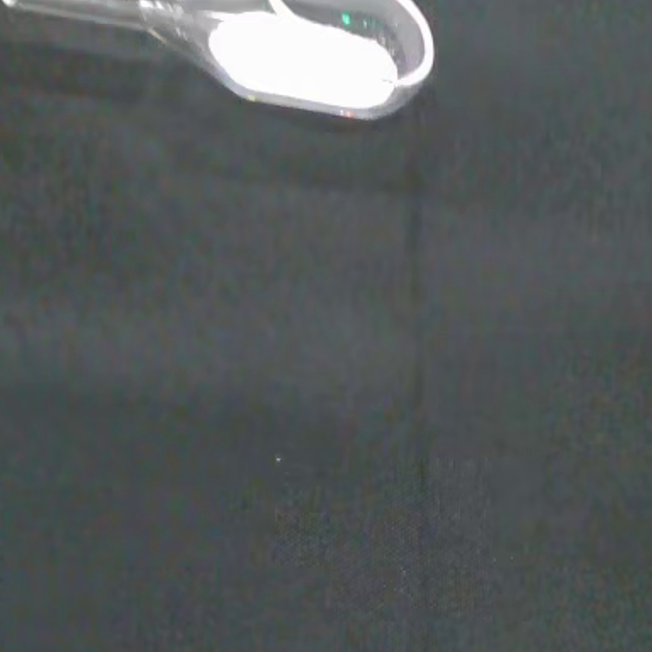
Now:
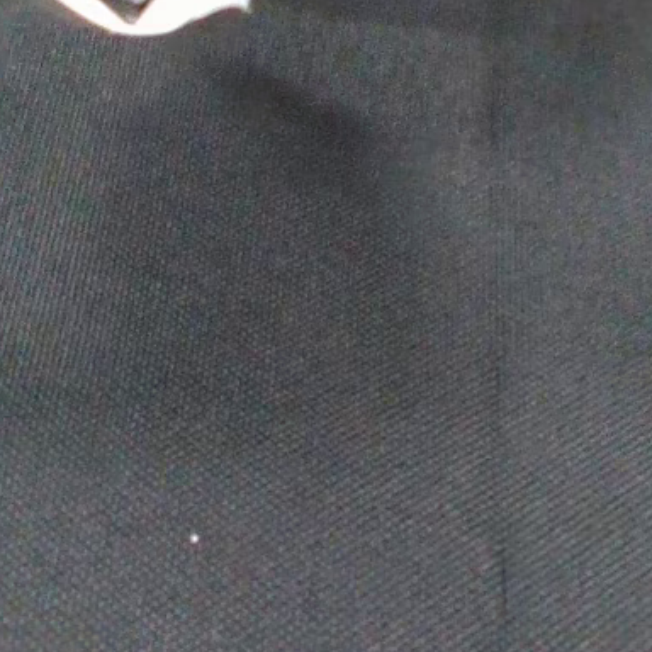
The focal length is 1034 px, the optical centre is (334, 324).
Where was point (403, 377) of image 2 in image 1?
[372, 383]
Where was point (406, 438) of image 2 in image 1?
[375, 413]
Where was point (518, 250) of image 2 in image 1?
[428, 315]
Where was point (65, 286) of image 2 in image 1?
[201, 340]
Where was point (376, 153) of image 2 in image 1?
[353, 263]
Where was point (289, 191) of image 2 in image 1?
[309, 285]
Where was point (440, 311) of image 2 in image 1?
[390, 348]
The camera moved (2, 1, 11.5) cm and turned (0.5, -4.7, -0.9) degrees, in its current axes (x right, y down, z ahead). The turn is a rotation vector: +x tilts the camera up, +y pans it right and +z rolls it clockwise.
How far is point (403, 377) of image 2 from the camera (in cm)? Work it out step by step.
In image 1: (372, 383)
Lens distortion: small
With the camera's turn undone = (372, 383) rotated by (-0.5, 4.7, 0.9) degrees = (456, 394)
Disparity in x = 456 - 403 = 53 px
Pixels from centre = 456 - 334 = 122 px
Depth = (focal length * move right - pixels from centre * move ahead) / disparity = (1034 * 2 - 122 * 11.5) / 53 = (2068 - 1403) / 53 = 665 / 53 = 12.5 cm
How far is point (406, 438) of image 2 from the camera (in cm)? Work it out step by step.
In image 1: (375, 413)
Lens distortion: small
With the camera's turn undone = (375, 413) rotated by (-0.5, 4.7, 0.9) degrees = (459, 424)
Disparity in x = 459 - 406 = 53 px
Pixels from centre = 459 - 334 = 125 px
Depth = (focal length * move right - pixels from centre * move ahead) / disparity = (1034 * 2 - 125 * 11.5) / 53 = (2068 - 1437.5) / 53 = 630.5 / 53 = 11.9 cm
